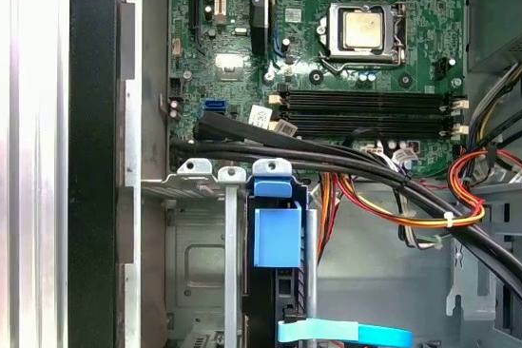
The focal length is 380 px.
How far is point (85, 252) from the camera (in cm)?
14.7
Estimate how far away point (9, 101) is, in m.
0.31
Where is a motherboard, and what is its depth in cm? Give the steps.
Position in the image: (319, 66)
Opposite edges: (169, 83), (463, 83)
Span in pixels = 463 - 169 = 294 px
Physical span ≈ 24.3 cm
Distance from the camera = focal length × physical span / span in pixels = 380 × 24.3 / 294 = 31.4 cm
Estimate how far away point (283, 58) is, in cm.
30.6
